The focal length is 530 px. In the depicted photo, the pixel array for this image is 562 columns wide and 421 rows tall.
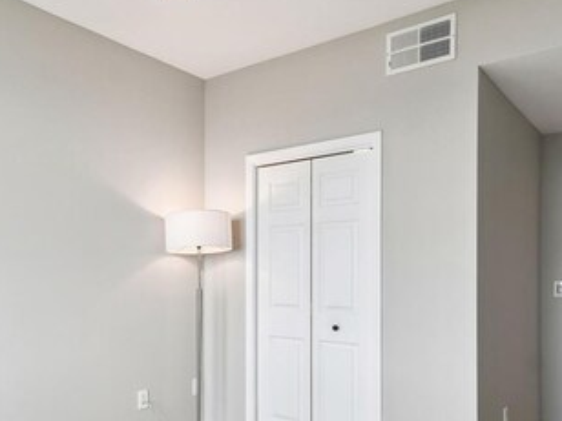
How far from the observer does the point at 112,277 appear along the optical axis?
3.27 metres

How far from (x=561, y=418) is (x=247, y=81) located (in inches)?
134

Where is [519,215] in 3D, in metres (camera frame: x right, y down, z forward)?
(1.57, 0.05, 3.59)

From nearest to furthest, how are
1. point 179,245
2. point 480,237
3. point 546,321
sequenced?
1. point 480,237
2. point 179,245
3. point 546,321

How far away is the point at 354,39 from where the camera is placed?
11.0 feet

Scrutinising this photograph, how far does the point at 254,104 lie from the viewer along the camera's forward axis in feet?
12.5

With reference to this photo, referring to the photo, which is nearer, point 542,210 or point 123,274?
point 123,274

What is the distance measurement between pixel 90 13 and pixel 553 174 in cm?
345

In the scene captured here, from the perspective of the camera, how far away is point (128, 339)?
3.32 meters

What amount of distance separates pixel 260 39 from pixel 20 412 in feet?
8.56

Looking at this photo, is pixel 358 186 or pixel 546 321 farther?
pixel 546 321

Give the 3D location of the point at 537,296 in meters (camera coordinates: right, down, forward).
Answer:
(1.91, 0.65, 3.99)

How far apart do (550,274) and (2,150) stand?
3.84 meters

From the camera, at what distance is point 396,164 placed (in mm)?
3129

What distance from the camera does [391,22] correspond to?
321 cm

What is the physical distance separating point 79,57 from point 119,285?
1.41 m

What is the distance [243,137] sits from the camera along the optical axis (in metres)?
3.85

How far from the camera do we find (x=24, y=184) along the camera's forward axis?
2.86 m

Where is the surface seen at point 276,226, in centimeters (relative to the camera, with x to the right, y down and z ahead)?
(-4, 12, 366)

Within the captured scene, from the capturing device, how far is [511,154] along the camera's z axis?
3.45 meters

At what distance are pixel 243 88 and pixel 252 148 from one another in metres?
0.46

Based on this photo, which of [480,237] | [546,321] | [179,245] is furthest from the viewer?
[546,321]
